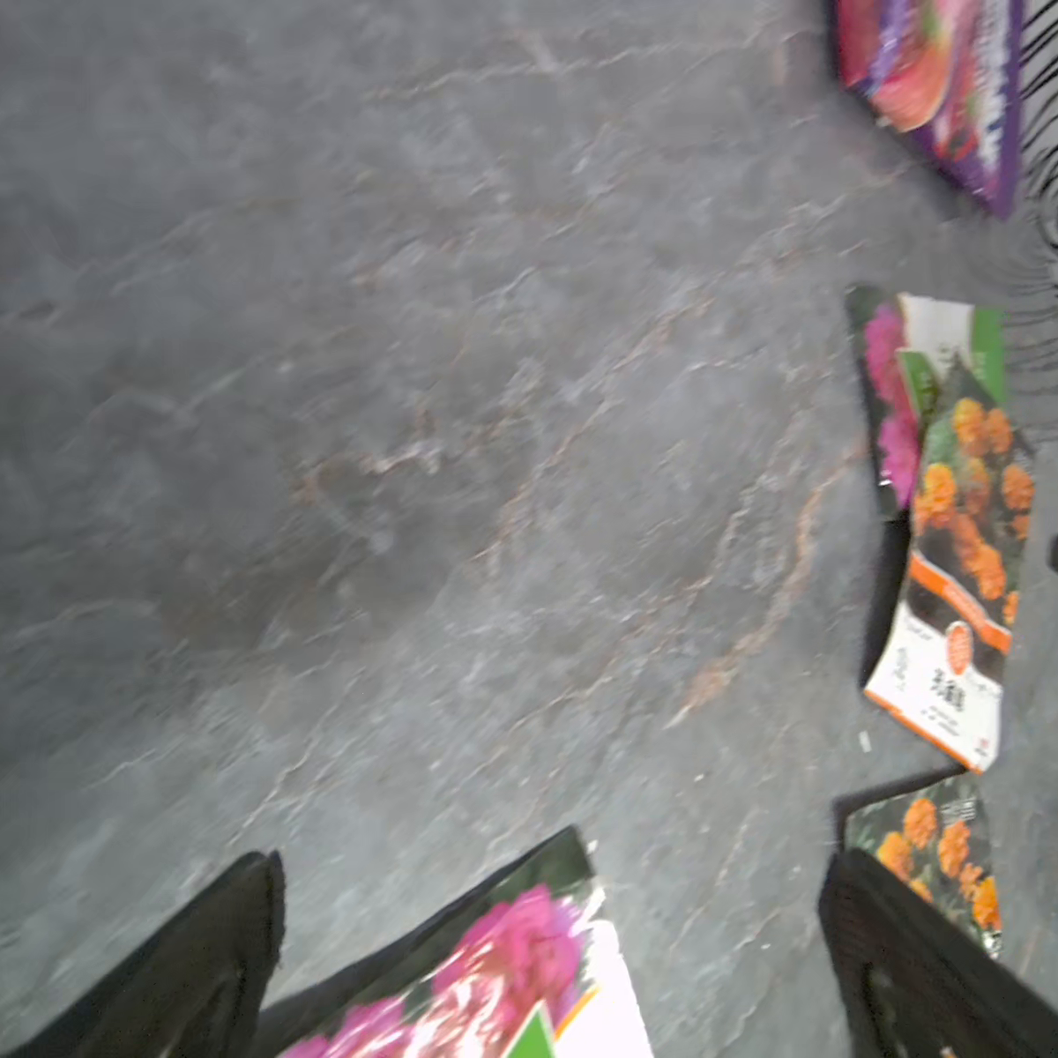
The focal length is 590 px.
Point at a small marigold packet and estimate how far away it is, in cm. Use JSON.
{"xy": [935, 681], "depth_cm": 27.3}
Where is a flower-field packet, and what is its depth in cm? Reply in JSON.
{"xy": [506, 979], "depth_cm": 15.5}
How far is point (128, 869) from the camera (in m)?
0.12
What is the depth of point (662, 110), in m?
0.23
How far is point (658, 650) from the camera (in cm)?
19.9
